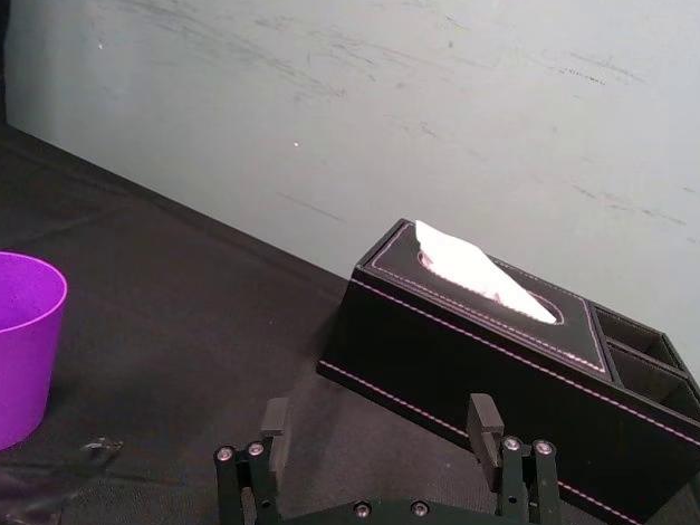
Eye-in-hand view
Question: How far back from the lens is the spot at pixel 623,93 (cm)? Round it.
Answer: 53cm

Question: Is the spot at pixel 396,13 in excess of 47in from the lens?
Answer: no

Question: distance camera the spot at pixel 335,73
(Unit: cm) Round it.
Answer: 64cm

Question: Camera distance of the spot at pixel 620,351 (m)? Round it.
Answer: 0.31m

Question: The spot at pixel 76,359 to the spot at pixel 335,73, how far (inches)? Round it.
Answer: 21in

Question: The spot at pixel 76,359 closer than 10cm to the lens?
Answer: no

